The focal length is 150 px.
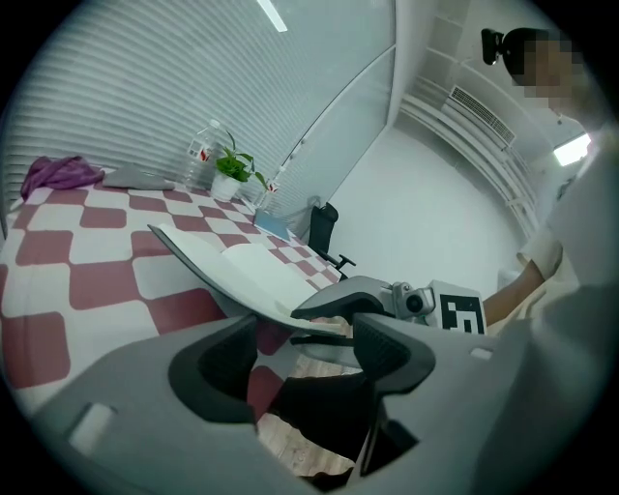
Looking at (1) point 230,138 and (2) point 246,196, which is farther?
(2) point 246,196

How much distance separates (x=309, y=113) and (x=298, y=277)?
32.42 inches

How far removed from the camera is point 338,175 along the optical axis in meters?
1.518

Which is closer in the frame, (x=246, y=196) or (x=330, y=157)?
(x=246, y=196)

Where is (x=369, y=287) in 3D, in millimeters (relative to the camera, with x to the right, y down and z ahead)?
(69, 47, 154)

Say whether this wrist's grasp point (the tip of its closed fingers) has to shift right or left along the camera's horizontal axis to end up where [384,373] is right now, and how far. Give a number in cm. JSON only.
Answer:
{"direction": "right", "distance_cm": 3.0}

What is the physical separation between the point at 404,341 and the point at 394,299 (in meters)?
0.115

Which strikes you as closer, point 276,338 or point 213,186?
point 276,338

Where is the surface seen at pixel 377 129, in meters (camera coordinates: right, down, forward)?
(0.843, -1.423, 1.395)

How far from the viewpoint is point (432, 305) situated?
11.1 centimetres

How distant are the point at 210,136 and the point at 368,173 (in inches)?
71.47

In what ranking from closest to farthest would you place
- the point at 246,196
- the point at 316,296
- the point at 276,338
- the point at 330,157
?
the point at 316,296, the point at 276,338, the point at 246,196, the point at 330,157

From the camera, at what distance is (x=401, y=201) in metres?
1.634

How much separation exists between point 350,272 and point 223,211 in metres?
1.742

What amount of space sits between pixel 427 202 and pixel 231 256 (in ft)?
7.334

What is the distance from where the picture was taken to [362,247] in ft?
5.956

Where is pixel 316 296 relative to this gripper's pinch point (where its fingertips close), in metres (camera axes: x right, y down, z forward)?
(0.000, -0.003, 0.030)

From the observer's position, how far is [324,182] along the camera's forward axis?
1.351m

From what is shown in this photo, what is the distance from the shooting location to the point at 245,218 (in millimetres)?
491

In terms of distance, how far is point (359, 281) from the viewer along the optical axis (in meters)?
0.158

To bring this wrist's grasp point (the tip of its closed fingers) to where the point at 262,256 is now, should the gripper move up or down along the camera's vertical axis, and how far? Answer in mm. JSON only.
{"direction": "up", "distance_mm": 28}

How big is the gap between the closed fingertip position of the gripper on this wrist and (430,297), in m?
0.115

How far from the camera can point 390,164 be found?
1.606m

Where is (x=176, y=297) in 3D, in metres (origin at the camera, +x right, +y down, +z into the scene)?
(-0.165, 0.065, 0.140)

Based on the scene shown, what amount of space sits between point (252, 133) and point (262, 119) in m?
0.073

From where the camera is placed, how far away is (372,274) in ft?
5.999

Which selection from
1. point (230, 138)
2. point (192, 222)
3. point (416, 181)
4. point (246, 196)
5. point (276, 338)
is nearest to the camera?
point (276, 338)
